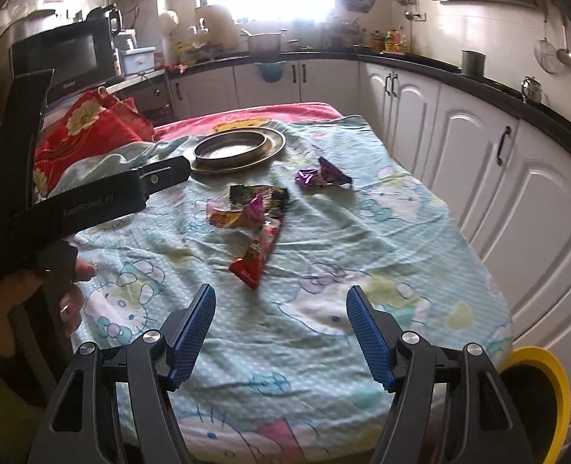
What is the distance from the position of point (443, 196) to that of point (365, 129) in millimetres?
569

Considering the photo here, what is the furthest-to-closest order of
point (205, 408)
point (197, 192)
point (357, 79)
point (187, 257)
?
1. point (357, 79)
2. point (197, 192)
3. point (187, 257)
4. point (205, 408)

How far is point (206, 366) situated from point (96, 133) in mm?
559

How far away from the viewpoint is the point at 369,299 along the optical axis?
20.2 cm

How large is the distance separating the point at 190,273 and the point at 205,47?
1.941 metres

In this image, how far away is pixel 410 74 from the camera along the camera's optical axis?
0.818 meters

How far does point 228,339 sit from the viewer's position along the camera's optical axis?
0.180 metres

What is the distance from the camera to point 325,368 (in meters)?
0.160

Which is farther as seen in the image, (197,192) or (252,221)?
(197,192)

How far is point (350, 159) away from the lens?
15.25 inches

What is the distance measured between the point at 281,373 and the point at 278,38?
1.730 metres

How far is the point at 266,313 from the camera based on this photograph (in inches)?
7.76

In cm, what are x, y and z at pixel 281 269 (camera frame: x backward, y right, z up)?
(-23.3, -0.4, -3.7)

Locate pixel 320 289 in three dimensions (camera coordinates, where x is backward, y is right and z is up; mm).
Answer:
(-215, 32, -53)

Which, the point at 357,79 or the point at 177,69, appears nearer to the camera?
the point at 177,69

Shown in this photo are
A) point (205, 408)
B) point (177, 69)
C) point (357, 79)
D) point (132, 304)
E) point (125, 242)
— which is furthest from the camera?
point (357, 79)

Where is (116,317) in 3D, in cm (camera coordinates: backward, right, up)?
(-18.8, -17.2, -8.8)

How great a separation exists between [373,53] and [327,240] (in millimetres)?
1659

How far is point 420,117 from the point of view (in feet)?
2.798

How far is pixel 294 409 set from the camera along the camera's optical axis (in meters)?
0.134

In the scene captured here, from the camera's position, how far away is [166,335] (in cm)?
7.5

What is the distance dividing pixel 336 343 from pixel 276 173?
250mm
